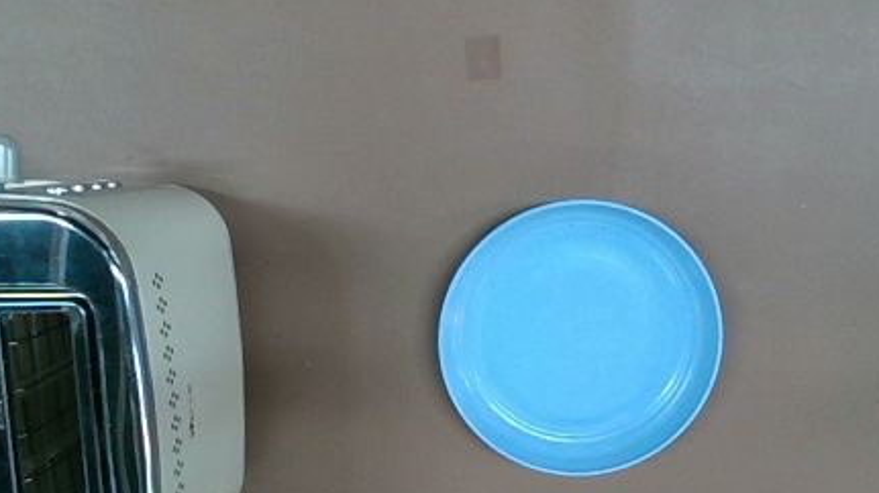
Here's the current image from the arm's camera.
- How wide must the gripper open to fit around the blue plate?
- 0.20 meters.
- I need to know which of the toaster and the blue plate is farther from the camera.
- The blue plate.
